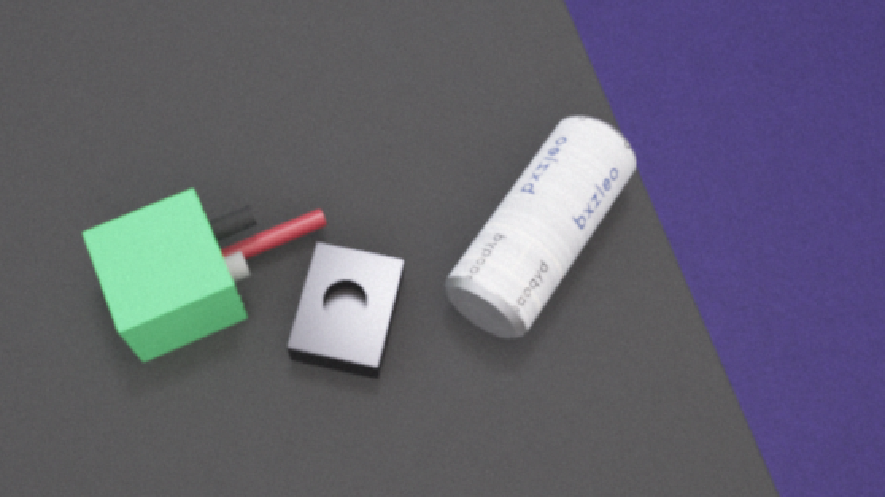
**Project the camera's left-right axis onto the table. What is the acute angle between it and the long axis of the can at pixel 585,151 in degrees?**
56 deg

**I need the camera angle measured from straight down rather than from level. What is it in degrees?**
24 deg

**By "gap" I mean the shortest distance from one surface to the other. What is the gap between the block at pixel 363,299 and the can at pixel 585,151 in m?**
0.026 m

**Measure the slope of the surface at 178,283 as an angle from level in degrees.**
0 deg

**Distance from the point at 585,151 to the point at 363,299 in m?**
0.154 m

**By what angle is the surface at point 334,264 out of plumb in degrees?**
90 deg

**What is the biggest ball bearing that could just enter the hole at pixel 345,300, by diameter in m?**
0.026 m

